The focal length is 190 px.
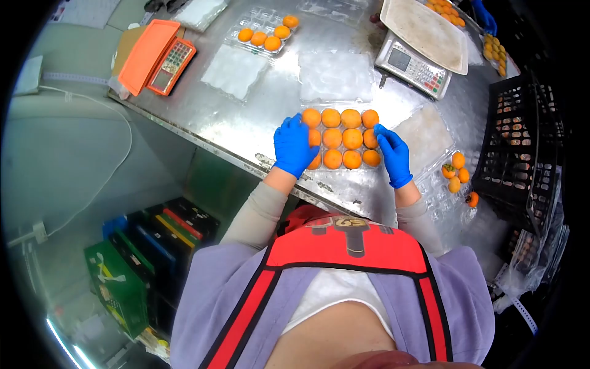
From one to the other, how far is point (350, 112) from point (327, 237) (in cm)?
33.3

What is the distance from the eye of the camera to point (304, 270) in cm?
20.5

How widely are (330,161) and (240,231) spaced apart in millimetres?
273

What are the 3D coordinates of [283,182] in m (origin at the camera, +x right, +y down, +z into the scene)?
(-0.008, 0.001, 0.375)

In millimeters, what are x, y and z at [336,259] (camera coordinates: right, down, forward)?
(59, 94, 210)

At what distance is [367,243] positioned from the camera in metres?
0.234

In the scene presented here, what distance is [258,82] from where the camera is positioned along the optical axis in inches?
19.34

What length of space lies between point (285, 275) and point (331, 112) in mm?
400

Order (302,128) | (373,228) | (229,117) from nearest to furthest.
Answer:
(373,228) < (302,128) < (229,117)

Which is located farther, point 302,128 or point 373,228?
point 302,128

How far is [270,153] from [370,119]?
11.26 inches

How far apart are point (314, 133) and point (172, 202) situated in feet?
4.350

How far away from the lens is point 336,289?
0.189 metres

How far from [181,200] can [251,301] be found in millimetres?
1482

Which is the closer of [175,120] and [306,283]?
[306,283]

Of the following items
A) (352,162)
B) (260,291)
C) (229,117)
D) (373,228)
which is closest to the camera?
(260,291)

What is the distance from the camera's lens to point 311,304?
17.3cm

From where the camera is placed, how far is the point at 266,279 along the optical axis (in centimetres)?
20.3

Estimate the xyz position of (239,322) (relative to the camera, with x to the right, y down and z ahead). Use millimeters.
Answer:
(-51, 149, 155)

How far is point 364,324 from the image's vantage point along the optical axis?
0.141 metres

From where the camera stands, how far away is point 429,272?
0.172 meters

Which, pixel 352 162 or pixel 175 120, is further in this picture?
pixel 175 120

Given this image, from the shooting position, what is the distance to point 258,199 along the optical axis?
14.62 inches
